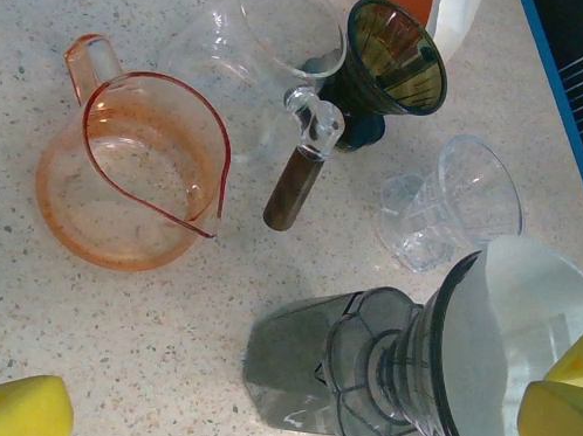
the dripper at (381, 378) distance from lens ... 22 cm.
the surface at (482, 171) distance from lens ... 41 cm.
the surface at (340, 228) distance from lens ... 39 cm.
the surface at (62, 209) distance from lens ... 27 cm.
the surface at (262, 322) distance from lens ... 32 cm.
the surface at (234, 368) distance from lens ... 30 cm.
